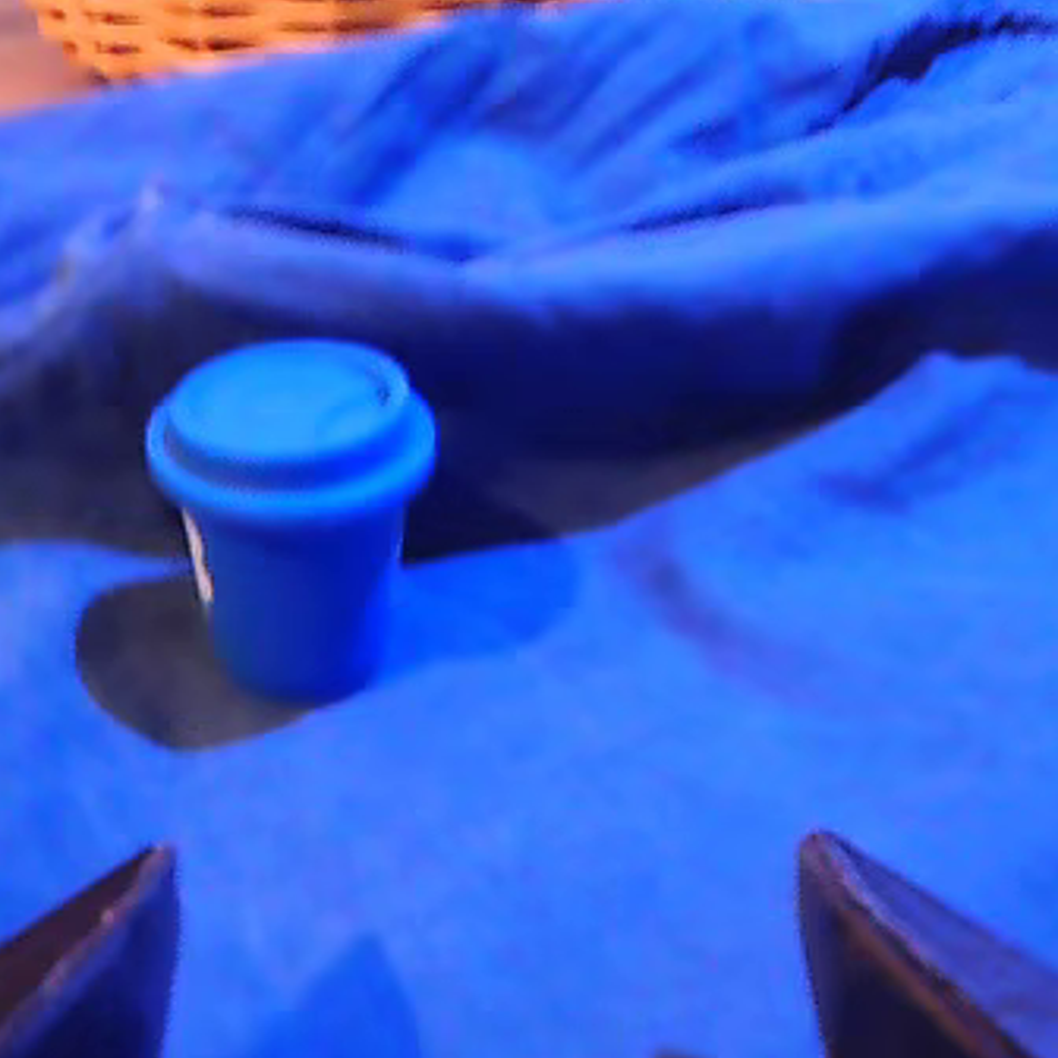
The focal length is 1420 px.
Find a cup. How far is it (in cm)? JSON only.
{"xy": [294, 448], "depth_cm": 16.9}
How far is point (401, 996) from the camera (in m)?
0.151
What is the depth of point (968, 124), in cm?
28.9
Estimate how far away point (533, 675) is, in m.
0.197
